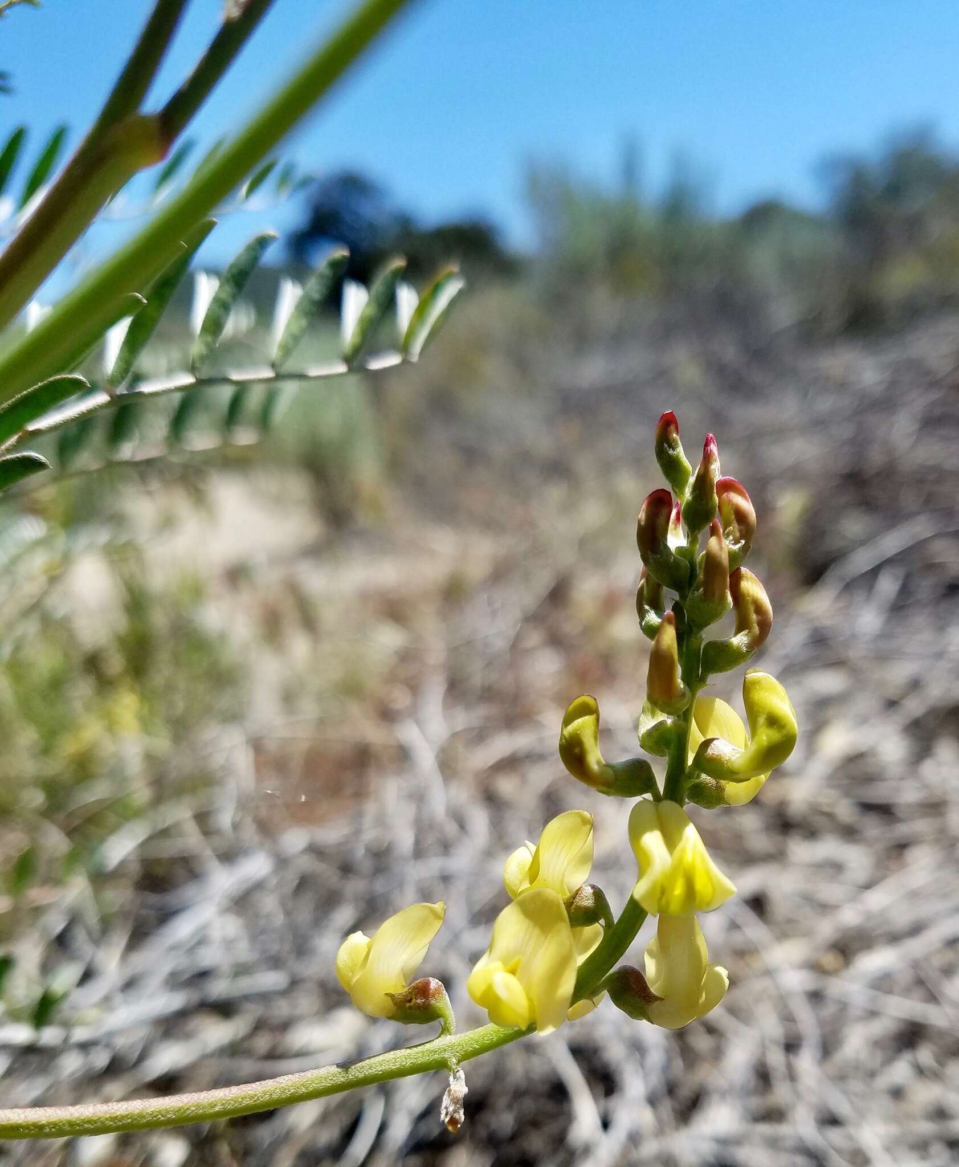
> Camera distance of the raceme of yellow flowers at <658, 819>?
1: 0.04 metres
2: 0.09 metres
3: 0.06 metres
2
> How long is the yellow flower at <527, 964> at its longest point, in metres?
0.01 metres
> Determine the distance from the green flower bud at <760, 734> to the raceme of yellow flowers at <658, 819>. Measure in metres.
0.01 metres
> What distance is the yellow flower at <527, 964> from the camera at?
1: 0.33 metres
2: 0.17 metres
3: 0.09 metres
3
